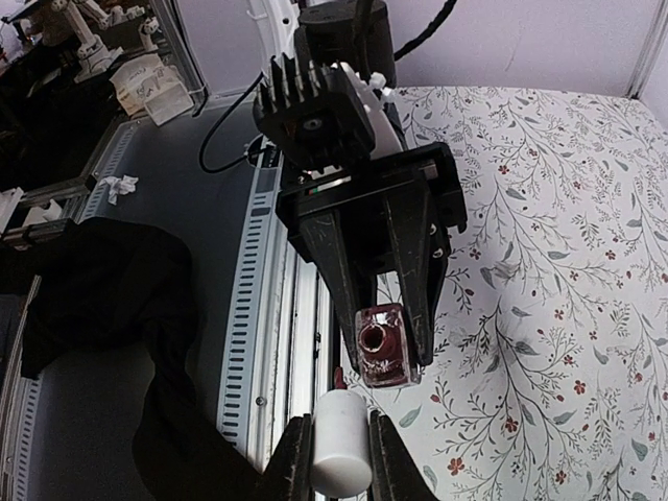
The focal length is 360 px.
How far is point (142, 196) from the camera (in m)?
0.567
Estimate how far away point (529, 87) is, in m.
0.662
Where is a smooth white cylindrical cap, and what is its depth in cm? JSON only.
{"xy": [341, 463], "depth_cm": 7.0}
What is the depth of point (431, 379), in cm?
35.6
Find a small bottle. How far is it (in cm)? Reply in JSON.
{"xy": [388, 360], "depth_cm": 13.2}
